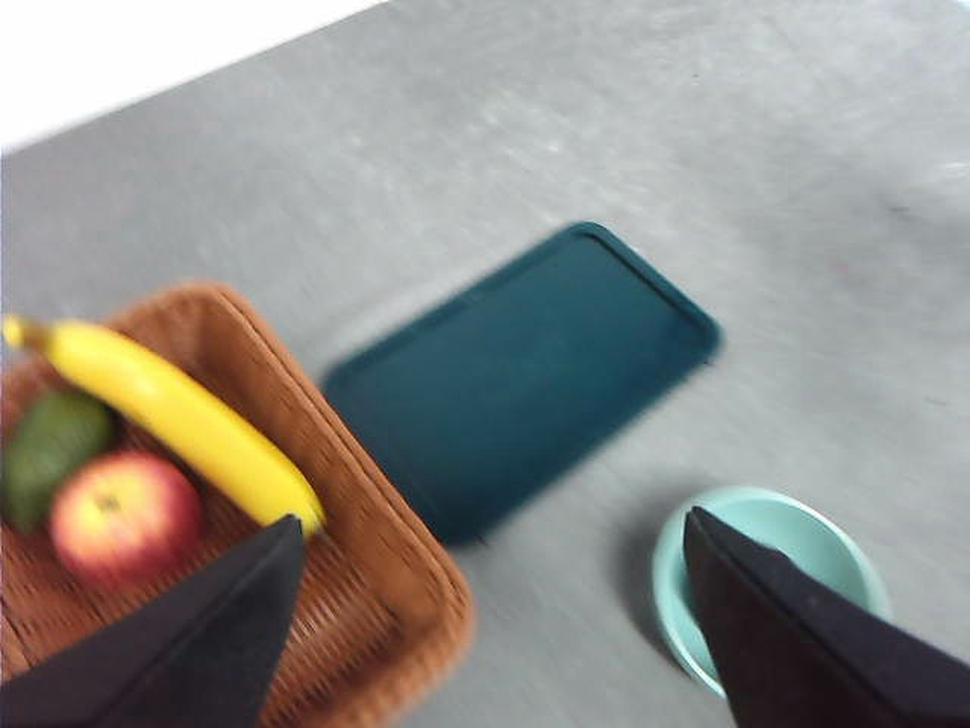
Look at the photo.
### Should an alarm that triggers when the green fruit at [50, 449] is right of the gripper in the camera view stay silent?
yes

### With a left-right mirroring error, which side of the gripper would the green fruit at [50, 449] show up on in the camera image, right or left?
right

